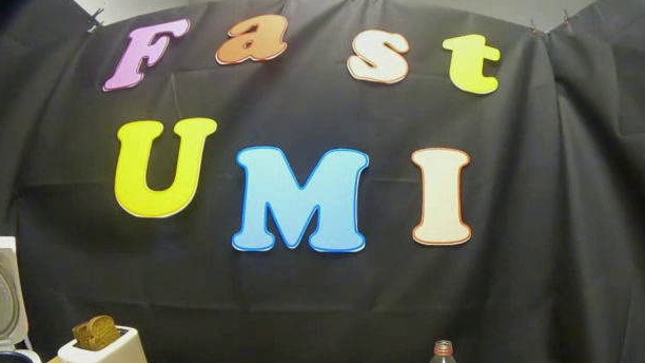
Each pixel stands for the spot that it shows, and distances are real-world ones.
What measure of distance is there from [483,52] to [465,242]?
793mm

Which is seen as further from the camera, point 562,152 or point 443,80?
point 443,80

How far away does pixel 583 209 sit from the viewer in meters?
0.669

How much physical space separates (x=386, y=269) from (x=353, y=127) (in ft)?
1.510

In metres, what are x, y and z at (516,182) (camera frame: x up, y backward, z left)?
(0.017, -0.899, -0.576)

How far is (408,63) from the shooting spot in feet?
3.385

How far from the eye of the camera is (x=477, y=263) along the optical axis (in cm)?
84.1

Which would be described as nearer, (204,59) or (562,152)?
(562,152)

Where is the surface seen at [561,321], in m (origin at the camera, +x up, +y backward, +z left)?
(-0.388, -0.622, -0.588)

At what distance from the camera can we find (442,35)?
1087mm

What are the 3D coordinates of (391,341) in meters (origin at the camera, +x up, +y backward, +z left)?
(-0.488, -0.807, -0.169)

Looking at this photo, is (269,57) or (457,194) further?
(269,57)

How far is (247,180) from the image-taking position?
911 mm

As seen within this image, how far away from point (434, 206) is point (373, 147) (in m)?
0.255

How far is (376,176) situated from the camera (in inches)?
36.28

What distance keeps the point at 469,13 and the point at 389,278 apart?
1191 millimetres

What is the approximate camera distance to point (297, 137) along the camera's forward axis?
94.7cm

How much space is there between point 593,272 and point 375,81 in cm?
86.4

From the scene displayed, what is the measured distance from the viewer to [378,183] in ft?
3.010

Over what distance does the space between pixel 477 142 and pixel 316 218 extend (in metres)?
0.544

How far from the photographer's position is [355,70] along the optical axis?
39.96 inches
